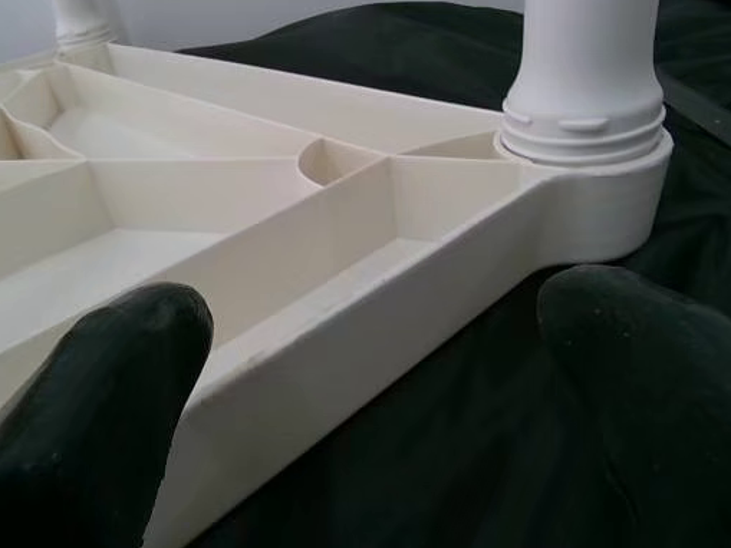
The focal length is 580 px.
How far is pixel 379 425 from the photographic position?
14.8cm

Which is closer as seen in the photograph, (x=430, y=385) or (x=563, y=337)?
(x=563, y=337)

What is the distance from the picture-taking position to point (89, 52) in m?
0.43

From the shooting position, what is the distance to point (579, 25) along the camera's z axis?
159 millimetres

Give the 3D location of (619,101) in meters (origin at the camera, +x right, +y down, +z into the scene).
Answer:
(0.071, -0.049, 0.166)

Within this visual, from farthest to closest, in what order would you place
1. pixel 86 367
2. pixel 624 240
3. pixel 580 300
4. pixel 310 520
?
1. pixel 624 240
2. pixel 310 520
3. pixel 580 300
4. pixel 86 367

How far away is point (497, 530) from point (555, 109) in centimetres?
11.4

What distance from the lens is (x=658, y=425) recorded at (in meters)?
0.07

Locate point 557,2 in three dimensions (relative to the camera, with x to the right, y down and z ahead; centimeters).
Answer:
(5.3, -7.5, 15.9)

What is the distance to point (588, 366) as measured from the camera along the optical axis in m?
0.09

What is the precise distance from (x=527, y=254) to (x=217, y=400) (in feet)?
0.35

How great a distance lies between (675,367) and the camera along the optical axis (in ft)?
0.24

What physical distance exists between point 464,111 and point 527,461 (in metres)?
0.12

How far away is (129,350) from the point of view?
2.78 inches

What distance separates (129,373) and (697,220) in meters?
0.20

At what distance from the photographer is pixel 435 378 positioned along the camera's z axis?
0.16m

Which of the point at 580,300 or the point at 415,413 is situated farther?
the point at 415,413

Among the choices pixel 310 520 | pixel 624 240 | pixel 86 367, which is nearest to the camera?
pixel 86 367

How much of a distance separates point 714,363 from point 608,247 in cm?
12.0

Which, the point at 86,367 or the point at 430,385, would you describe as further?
the point at 430,385

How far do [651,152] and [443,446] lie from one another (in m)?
0.11

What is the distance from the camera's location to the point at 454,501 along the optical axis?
0.13 meters

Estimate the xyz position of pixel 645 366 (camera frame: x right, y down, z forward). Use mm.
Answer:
(35, 12, 77)
